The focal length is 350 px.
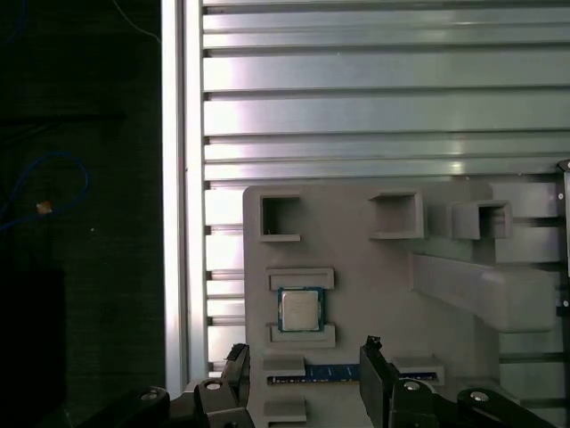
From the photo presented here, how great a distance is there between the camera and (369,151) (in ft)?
1.04

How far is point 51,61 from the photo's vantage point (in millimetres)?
1202

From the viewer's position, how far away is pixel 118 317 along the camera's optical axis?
1170 millimetres

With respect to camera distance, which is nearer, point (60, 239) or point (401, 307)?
point (401, 307)

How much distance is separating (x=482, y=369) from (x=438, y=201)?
0.495 feet

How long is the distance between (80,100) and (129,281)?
64.0cm

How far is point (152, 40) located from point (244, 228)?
45.55 inches

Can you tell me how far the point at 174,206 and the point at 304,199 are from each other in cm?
11.5

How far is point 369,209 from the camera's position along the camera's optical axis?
307 millimetres

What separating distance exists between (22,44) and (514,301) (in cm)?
158.6

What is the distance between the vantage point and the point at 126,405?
96 mm

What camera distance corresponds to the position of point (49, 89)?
119.9 cm

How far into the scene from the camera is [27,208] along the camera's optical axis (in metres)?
1.18

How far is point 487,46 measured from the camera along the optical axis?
0.32m

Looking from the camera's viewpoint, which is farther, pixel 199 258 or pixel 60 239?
pixel 60 239

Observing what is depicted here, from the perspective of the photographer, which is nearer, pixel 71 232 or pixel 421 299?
pixel 421 299

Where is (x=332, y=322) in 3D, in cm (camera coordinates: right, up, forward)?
(4.2, -8.9, 30.4)

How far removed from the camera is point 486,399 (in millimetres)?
101

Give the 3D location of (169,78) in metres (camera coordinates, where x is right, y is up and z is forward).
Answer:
(-0.102, 0.126, 0.315)

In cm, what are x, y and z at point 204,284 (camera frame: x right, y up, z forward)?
(-7.0, -5.9, 31.3)

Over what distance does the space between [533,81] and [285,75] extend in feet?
0.74
